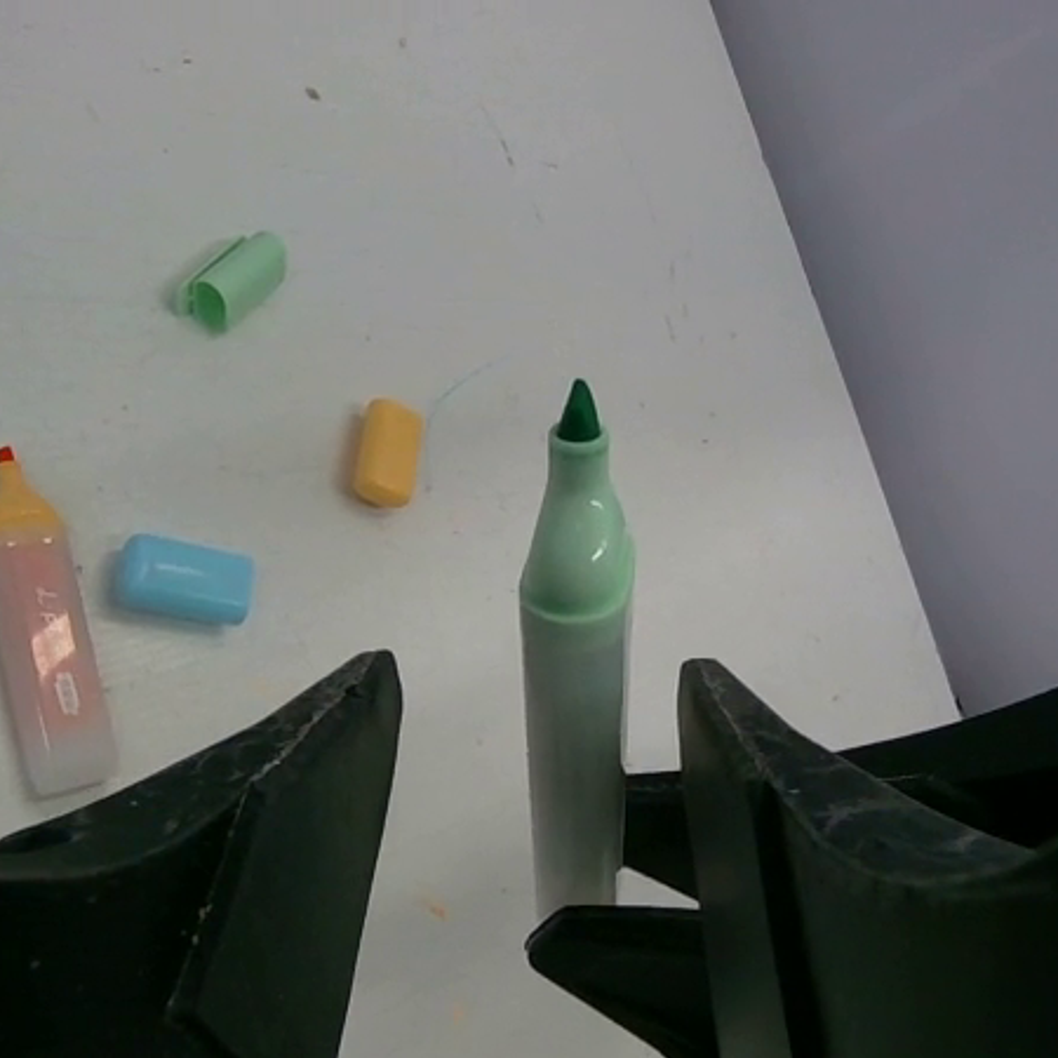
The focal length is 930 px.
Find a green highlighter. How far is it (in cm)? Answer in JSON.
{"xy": [577, 574], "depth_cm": 11.7}
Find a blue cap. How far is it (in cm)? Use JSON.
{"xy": [165, 577], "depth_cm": 28.7}
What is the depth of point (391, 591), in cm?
36.3
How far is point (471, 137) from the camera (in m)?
0.461
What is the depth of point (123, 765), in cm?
28.2
